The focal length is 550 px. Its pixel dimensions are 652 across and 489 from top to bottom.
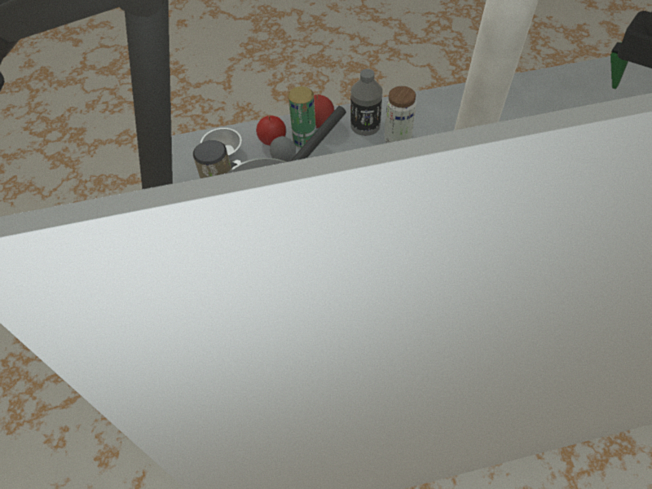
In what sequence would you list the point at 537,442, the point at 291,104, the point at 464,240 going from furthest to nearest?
the point at 537,442, the point at 291,104, the point at 464,240

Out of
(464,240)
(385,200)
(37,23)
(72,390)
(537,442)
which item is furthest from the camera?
(72,390)

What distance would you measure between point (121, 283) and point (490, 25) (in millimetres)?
508

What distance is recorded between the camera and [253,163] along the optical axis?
3.531ft

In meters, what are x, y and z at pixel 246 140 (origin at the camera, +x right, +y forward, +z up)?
(-0.180, 1.239, 0.236)

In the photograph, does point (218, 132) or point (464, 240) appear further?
point (218, 132)

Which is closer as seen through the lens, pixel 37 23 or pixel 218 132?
pixel 37 23

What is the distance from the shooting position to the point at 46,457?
1556mm

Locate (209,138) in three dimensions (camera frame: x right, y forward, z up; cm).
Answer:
(-25.8, 121.5, 23.7)

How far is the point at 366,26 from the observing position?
272.7 cm

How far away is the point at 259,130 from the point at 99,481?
42.33 inches

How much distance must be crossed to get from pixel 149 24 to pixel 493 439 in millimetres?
1125

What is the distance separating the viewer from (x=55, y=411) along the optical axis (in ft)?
5.355

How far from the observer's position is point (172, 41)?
106.50 inches

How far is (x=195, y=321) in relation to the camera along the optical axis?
534mm

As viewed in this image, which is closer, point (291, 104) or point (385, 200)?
point (385, 200)

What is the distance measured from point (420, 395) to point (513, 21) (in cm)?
56.1

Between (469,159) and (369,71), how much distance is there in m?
0.768

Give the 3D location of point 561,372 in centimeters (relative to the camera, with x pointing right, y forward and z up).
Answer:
(41.1, 95.4, -22.4)

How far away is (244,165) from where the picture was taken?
107.2cm

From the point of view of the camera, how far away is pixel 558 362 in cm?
90.3

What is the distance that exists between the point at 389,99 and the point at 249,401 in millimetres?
680

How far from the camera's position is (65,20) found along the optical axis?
59.6 cm
